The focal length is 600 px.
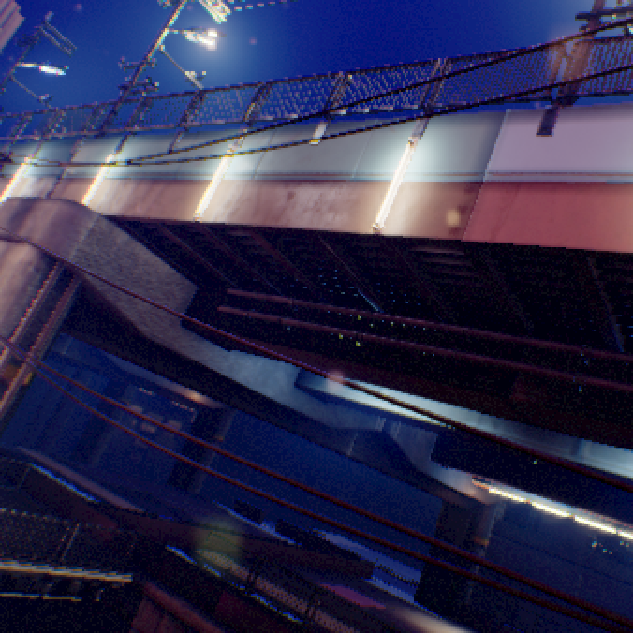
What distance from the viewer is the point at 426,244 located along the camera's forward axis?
9.84 m

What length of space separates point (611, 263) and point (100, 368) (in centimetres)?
4382

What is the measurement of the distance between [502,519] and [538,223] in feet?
147

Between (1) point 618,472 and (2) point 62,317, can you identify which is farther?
(2) point 62,317

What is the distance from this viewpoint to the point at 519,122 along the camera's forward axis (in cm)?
941

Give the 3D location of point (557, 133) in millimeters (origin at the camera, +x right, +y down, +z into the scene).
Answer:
(3806, -2894, 8863)

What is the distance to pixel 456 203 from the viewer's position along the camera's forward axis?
9546 mm

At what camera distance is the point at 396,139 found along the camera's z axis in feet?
36.2

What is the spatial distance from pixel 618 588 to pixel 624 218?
42302 mm

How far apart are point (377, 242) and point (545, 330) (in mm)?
3838

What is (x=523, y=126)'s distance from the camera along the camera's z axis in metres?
9.33

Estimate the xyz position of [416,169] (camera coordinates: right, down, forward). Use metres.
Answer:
(1.81, -2.63, 10.36)

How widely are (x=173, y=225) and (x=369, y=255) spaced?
19.5 feet

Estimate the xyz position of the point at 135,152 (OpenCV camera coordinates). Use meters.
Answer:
(-4.76, -4.50, 16.93)

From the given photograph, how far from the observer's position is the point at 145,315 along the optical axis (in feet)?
57.4

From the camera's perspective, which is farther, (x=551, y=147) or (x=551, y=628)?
(x=551, y=628)

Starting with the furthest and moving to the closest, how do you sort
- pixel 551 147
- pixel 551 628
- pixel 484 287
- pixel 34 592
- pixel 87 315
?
pixel 551 628, pixel 34 592, pixel 87 315, pixel 484 287, pixel 551 147

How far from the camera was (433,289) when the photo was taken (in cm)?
1184

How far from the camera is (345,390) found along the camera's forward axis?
67.7 ft

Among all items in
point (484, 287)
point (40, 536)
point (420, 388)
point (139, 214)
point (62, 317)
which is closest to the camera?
point (484, 287)

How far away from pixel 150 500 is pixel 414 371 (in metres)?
30.6

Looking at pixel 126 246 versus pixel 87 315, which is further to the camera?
pixel 87 315

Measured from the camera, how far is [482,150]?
380 inches
